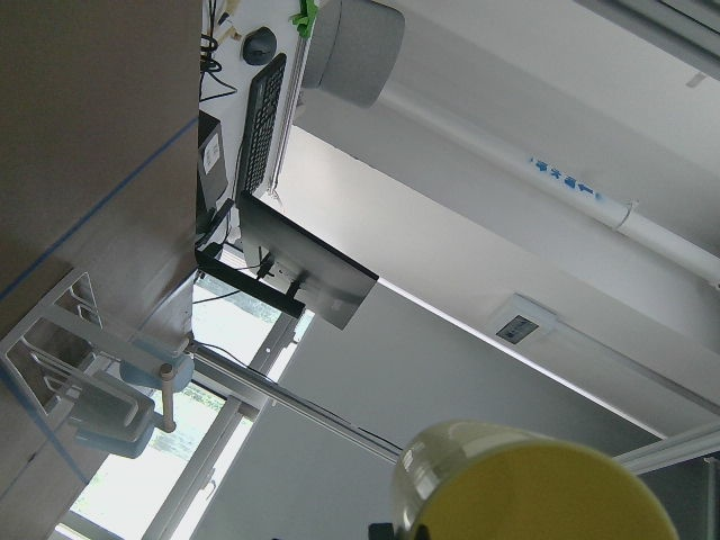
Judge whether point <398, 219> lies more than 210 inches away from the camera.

No.

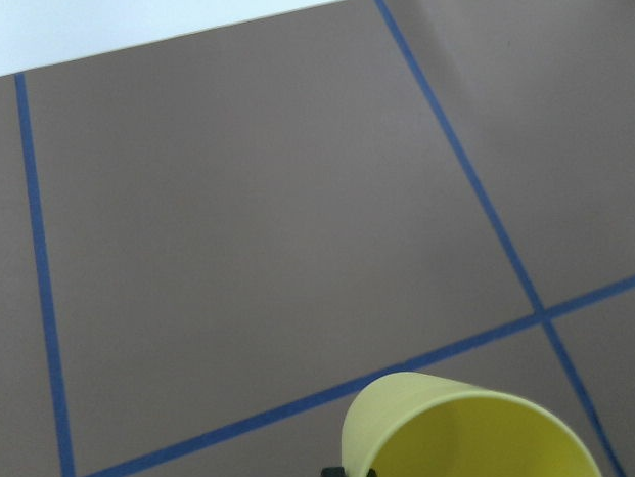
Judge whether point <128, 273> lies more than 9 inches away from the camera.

Yes.

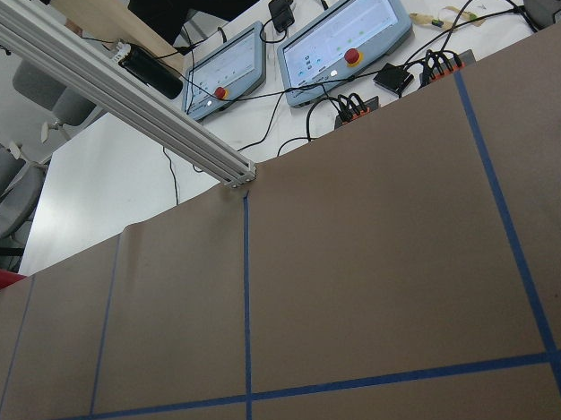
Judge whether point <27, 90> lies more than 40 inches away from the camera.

Yes.

